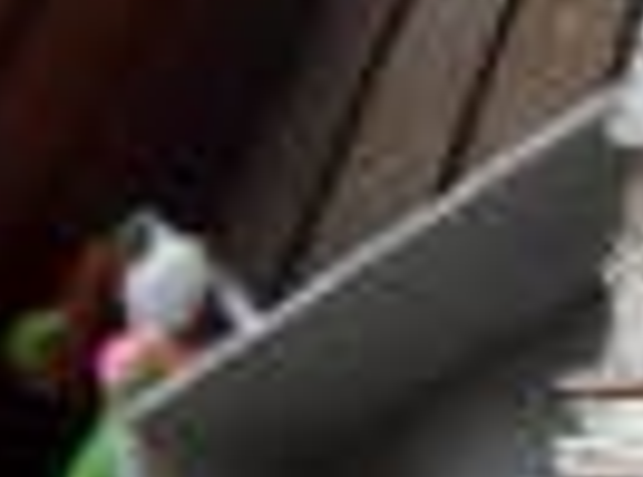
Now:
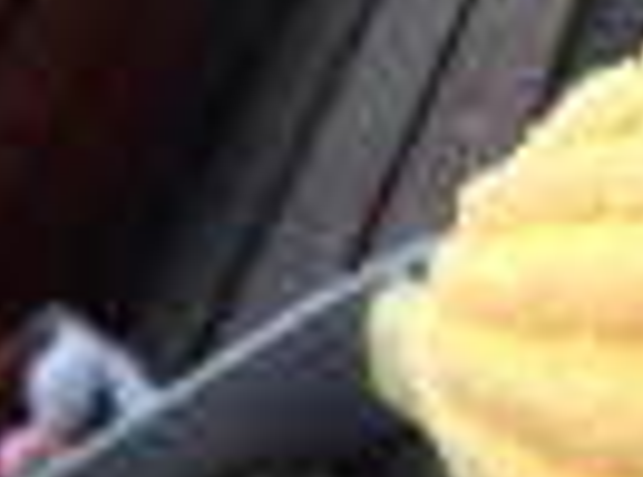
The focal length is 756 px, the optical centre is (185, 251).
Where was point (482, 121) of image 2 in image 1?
[577, 16]
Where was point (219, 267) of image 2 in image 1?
[306, 176]
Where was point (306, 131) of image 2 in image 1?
[390, 34]
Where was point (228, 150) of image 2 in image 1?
[309, 57]
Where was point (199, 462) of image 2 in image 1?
[414, 316]
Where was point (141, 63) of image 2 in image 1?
out of view
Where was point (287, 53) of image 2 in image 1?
out of view
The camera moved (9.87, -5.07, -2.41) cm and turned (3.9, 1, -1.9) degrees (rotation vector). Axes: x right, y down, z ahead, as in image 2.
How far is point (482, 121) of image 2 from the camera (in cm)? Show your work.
In image 1: (577, 16)
Lens distortion: too large to triangulate
Estimated depth ≈ 86.5 cm
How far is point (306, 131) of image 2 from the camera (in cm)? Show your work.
In image 1: (390, 34)
Lens distortion: too large to triangulate
Estimated depth ≈ 101.2 cm
